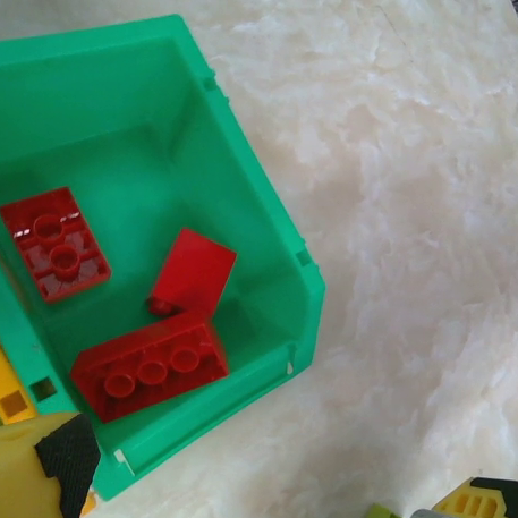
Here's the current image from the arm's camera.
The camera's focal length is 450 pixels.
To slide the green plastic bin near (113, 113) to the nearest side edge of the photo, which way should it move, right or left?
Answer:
left
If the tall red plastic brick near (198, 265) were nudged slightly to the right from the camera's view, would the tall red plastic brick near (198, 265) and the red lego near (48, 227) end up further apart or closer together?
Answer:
further apart
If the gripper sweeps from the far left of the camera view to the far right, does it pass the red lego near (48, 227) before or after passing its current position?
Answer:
before
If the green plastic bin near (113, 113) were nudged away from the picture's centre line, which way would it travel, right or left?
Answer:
left
